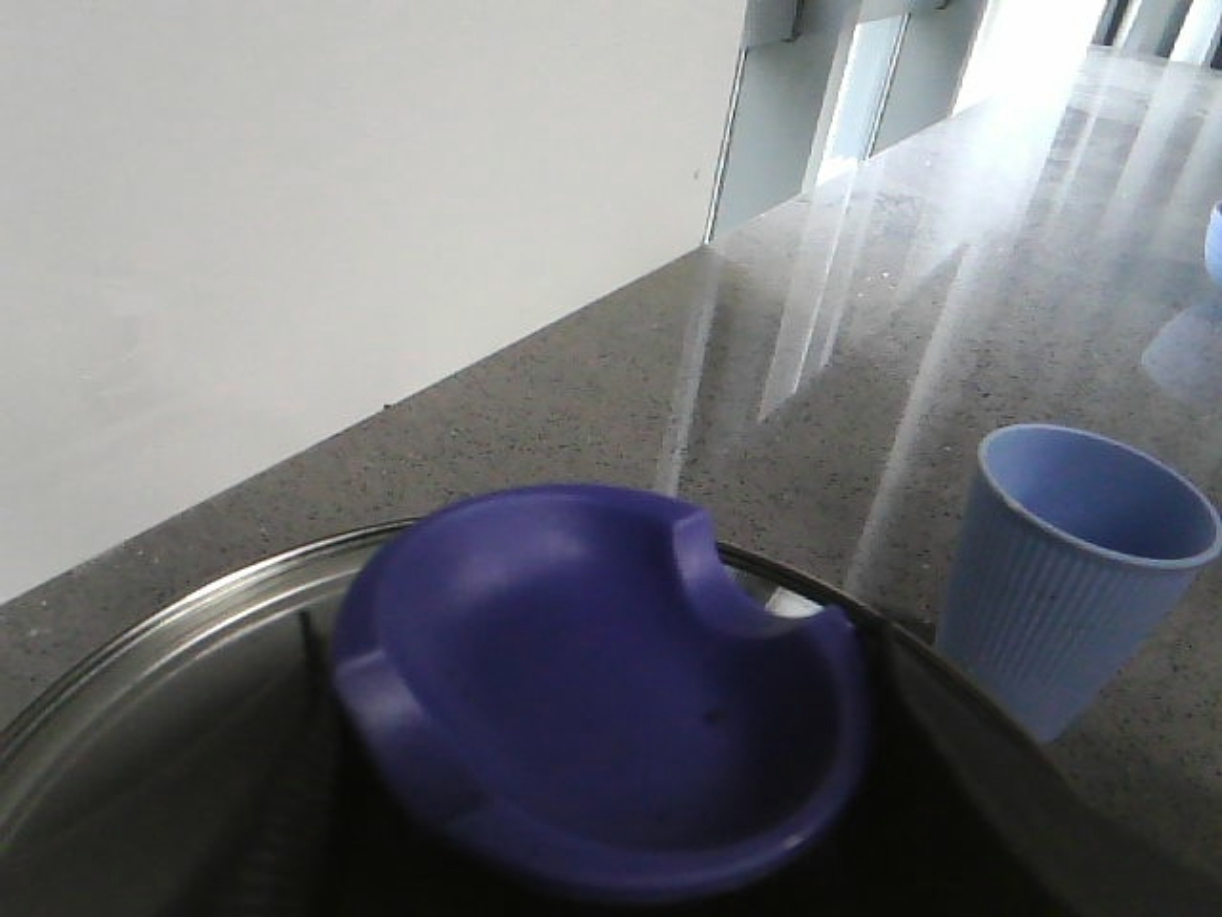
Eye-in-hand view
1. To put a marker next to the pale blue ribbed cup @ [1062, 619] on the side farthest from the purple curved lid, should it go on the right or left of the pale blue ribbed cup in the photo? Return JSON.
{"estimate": "right"}
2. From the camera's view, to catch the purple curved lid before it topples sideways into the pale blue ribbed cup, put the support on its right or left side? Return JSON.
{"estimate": "right"}
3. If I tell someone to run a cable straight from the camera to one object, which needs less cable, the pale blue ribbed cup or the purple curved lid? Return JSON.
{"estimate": "the purple curved lid"}
